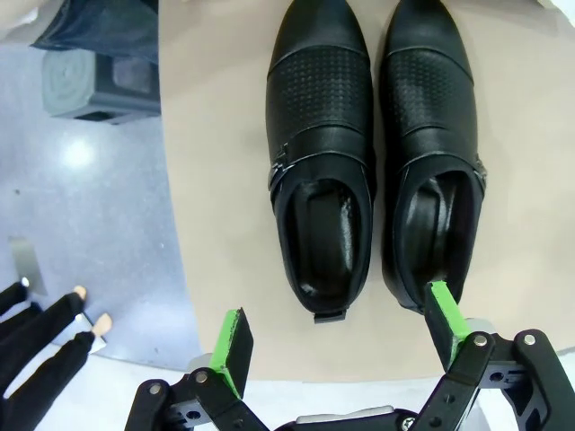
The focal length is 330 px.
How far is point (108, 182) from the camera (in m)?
1.318
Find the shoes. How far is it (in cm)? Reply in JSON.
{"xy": [323, 136], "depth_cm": 20.6}
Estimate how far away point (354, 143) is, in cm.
20.5
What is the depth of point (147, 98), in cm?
104.0
